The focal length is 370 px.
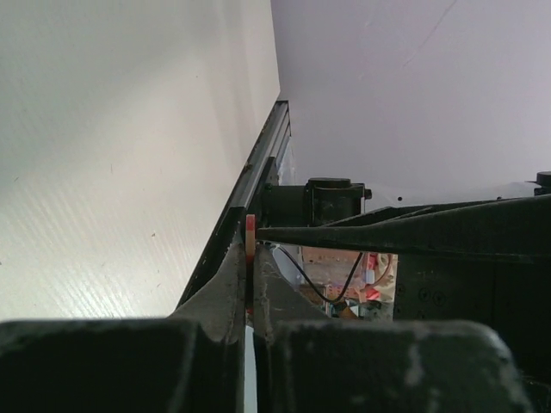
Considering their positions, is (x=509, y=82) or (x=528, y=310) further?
(x=509, y=82)

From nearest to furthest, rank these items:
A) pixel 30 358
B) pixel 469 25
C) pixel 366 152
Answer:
pixel 30 358
pixel 469 25
pixel 366 152

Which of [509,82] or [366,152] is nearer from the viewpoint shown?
[509,82]

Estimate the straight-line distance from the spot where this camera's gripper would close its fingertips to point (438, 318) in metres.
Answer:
0.087

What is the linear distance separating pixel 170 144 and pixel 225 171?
13.1cm

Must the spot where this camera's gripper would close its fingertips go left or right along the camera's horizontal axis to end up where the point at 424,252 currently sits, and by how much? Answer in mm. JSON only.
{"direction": "right", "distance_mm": 62}

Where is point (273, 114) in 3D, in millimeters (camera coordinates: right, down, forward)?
(-6, -176, 713)

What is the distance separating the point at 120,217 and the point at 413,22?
25.40 inches

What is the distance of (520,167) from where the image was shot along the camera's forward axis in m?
0.791

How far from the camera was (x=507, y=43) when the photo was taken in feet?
2.159

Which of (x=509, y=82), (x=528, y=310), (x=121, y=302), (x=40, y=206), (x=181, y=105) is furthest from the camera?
(x=509, y=82)

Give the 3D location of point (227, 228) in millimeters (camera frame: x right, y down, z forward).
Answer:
(-53, 24, 402)

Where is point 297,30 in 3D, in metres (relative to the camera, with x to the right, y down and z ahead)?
(0.040, -0.330, 0.695)

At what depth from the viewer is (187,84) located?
0.310 metres

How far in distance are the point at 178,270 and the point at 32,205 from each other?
0.152m

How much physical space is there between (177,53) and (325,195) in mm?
260

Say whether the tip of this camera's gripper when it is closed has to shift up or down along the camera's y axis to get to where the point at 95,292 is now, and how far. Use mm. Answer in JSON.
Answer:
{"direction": "down", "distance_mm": 29}

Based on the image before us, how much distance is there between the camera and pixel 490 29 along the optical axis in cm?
65.0

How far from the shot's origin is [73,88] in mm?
181

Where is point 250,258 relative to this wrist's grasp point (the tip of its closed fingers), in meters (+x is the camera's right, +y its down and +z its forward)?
(0.002, -0.001, -0.025)

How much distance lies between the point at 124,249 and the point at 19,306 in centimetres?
7.7

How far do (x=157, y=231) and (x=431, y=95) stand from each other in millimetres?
650

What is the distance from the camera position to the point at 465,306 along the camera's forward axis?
0.154 m

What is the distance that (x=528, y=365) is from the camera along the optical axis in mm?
130

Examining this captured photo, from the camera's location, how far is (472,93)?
716 millimetres

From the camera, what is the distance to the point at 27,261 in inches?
6.04

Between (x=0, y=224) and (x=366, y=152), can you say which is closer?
(x=0, y=224)
